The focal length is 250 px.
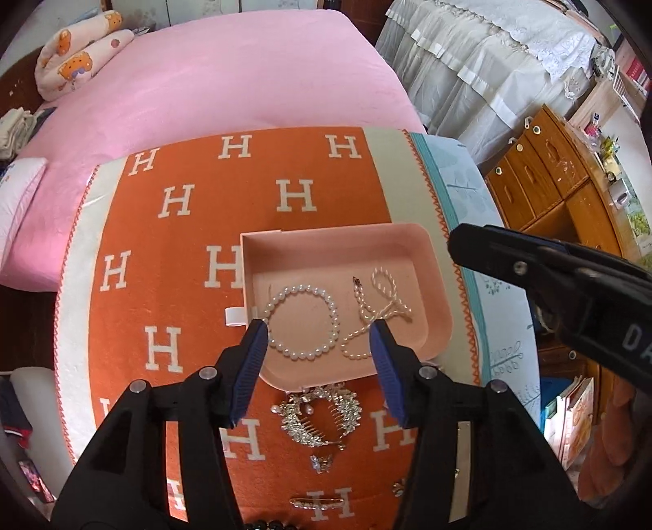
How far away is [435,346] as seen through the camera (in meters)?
0.203

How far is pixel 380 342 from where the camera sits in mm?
99

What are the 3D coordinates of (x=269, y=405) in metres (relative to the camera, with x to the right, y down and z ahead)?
(-0.047, 0.137, 0.199)

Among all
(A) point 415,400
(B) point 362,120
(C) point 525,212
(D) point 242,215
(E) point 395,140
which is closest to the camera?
(A) point 415,400

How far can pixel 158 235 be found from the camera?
25.0cm

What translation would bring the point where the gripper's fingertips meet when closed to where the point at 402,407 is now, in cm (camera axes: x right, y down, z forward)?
(2.6, 1.3, -6.5)

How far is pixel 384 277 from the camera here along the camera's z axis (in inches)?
10.11

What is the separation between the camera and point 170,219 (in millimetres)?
259

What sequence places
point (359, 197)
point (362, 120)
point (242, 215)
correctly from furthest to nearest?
point (362, 120) > point (359, 197) > point (242, 215)

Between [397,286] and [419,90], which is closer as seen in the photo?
[397,286]

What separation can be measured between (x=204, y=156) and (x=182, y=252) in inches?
5.70

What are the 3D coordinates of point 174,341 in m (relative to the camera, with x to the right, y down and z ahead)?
(-0.146, 0.084, 0.210)

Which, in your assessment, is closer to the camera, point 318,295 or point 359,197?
point 318,295

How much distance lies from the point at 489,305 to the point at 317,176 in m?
0.275

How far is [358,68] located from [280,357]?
34.62 inches

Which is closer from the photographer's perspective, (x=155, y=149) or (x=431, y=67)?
(x=155, y=149)

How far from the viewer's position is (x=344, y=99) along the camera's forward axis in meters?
0.576

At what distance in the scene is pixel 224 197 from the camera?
0.278 meters

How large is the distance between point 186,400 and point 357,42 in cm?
125.4

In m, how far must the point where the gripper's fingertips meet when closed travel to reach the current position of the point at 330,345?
0.105

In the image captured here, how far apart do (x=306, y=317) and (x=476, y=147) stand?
119.7cm

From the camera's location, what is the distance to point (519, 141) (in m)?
0.726

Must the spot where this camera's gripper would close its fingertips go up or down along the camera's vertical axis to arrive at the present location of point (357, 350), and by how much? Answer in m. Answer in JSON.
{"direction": "down", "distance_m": 0.054}

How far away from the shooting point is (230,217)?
26.8 centimetres

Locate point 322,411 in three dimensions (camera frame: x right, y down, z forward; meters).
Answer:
(0.002, 0.144, 0.201)

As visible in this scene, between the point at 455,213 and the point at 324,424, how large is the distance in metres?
0.305

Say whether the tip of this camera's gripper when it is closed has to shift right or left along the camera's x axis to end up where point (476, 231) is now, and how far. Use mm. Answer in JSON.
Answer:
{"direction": "right", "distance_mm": 66}
